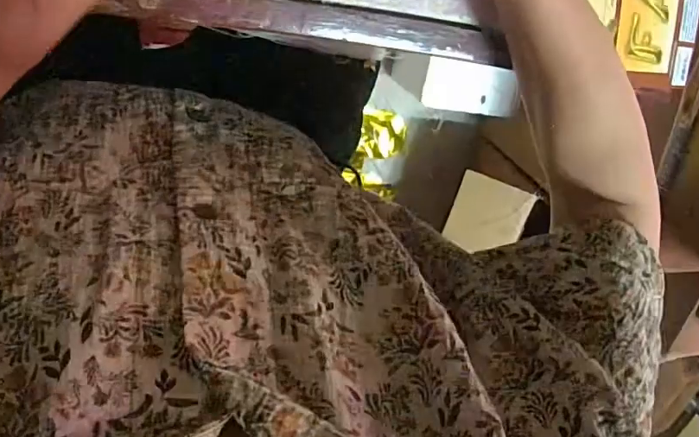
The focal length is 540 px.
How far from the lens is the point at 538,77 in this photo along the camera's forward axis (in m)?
0.295

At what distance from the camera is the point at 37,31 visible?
0.610 feet

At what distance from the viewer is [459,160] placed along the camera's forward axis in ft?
3.558

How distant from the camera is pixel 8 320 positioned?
7.69 inches

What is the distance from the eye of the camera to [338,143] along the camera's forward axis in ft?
1.891

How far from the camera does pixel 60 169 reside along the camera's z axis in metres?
0.264

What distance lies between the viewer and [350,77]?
54.9cm
